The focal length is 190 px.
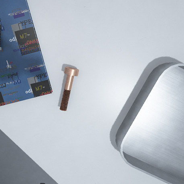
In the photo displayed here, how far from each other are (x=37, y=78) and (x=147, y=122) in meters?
0.263

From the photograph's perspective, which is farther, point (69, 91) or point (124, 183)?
point (124, 183)

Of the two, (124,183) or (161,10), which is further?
(124,183)

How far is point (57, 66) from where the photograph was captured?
0.410 metres

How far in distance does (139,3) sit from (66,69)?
0.201m

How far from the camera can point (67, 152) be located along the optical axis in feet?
1.471

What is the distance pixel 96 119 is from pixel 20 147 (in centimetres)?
18.8

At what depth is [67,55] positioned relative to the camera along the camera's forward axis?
16.04 inches

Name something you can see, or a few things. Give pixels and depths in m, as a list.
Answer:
- bolt [68, 86]: 0.397 m
- bin [168, 127]: 0.453 m

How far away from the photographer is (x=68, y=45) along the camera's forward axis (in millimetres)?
404

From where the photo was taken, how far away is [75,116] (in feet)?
1.424

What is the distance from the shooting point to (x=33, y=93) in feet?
1.320

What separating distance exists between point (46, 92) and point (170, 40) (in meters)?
0.282

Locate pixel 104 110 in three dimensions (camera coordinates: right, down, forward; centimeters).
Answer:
(2.8, 4.2, 43.7)

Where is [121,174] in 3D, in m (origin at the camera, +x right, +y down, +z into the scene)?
(0.070, 0.199, 0.470)

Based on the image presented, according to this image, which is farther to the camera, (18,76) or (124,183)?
(124,183)

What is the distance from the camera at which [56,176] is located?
1.501ft

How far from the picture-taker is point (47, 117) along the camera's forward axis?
429mm
